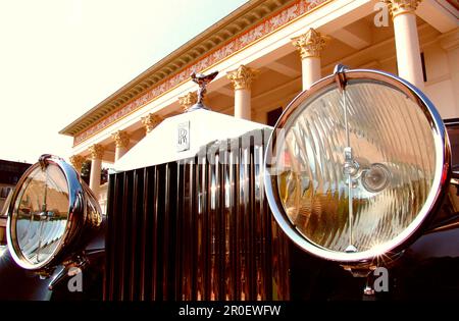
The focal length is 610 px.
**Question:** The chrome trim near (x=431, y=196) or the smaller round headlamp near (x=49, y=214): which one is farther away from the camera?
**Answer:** It would be the smaller round headlamp.

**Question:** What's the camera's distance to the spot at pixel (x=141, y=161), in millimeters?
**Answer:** It's about 1399 millimeters away.

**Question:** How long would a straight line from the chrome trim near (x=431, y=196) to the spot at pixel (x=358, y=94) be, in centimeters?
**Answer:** About 25 centimeters apart.

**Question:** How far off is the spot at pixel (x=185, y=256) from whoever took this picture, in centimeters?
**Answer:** 128 centimeters, roughly.

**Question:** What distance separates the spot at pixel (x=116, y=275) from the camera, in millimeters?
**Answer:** 1393 millimeters, roughly.

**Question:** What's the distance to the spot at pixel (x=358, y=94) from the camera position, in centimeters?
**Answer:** I'd say 110 centimeters.

